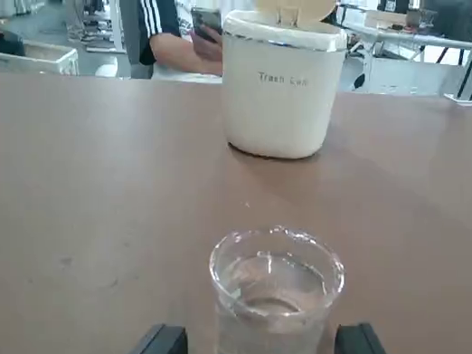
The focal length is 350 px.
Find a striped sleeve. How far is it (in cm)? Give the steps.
Pixel: (157, 14)
Edge pixels: (140, 32), (178, 30)
Size in the image = √((178 − 140)² + (32 − 30)²) = 38 px
True size ≈ 11.7 cm
Depth = focal length × true size ÷ size in the image = 350 × 11.7 ÷ 38 = 107.8 cm
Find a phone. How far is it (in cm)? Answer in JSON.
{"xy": [203, 17], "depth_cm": 92.0}
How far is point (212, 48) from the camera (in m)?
0.990
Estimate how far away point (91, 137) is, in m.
0.397
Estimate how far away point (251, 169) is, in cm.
37.9
